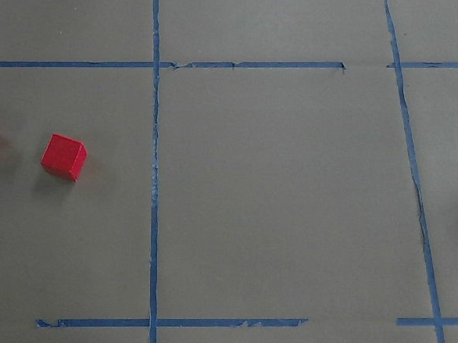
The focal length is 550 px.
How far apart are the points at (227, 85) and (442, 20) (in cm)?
39.1
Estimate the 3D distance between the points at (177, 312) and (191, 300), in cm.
2.6
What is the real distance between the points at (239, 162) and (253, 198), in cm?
6.1
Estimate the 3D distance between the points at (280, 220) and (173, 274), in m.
0.176
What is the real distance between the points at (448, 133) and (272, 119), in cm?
27.7
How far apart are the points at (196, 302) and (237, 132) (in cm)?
26.5
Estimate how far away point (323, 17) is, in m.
0.934
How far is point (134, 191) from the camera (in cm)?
82.1
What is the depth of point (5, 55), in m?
0.900
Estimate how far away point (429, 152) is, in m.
0.848
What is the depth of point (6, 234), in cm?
79.6
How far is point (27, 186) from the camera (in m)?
0.825
